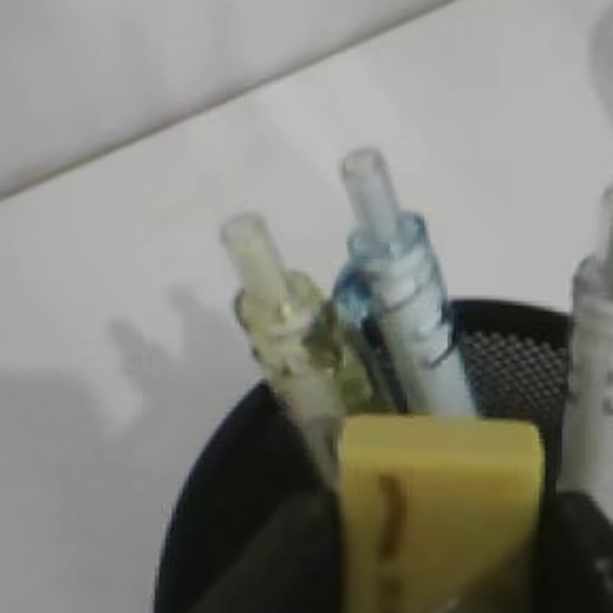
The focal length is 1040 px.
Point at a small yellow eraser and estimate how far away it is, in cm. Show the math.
Location: (440, 495)
Edge pixels: (442, 418), (442, 609)
Apparent size = 609 - 418 = 191 px
Real size ~ 1.9 cm
Distance from the camera = focal length * real size / apparent size = 1040 * 1.9 / 191 = 10.3 cm
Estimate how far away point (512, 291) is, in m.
0.263
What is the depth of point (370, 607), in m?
0.106
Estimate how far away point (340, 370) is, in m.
0.141
